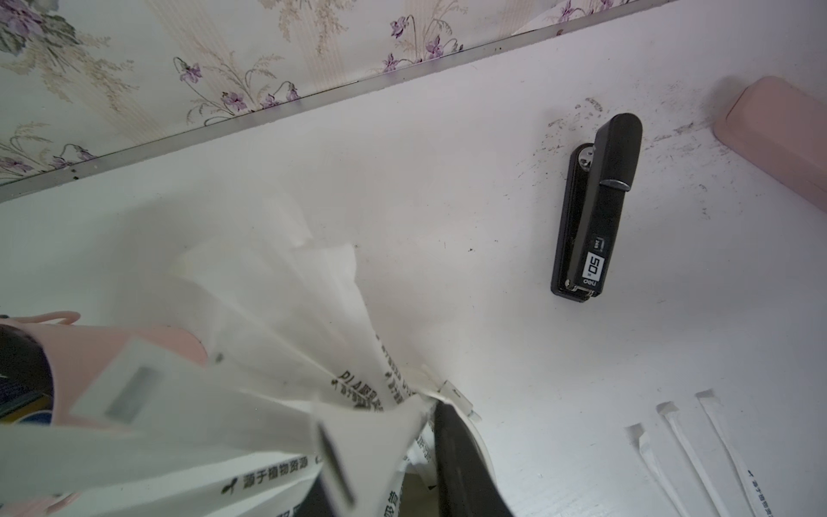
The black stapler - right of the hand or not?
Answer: Yes.
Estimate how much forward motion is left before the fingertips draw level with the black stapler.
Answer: 166 mm.
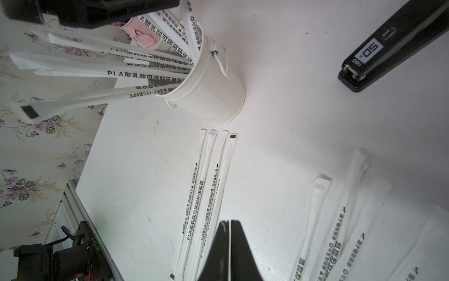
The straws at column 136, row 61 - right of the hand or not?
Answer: No.
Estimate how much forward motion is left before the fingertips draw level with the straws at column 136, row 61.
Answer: 155 mm.
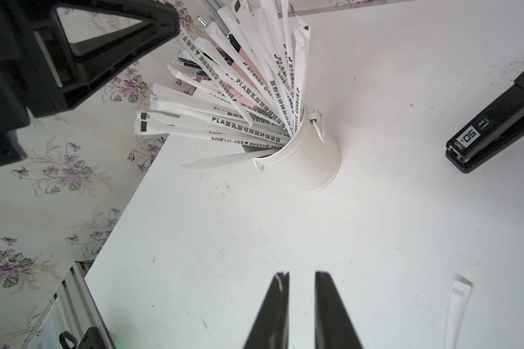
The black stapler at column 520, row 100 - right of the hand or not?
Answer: Yes.
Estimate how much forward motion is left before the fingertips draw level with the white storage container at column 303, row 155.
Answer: 194 mm.
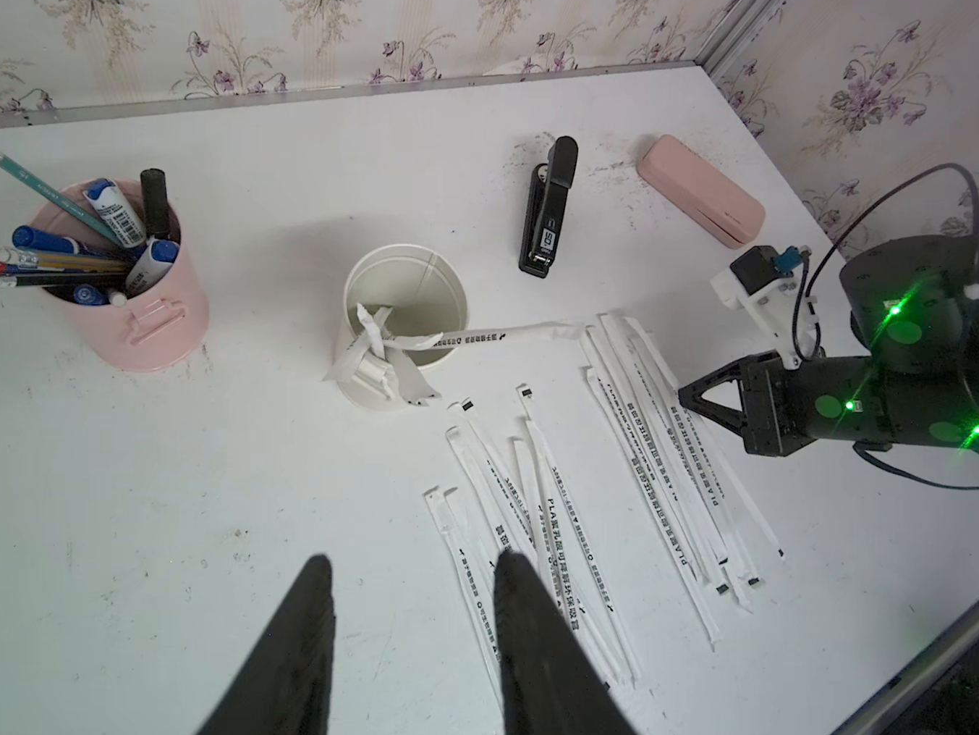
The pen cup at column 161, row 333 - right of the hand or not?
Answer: No.
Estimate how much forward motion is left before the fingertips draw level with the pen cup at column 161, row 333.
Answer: 246 mm.
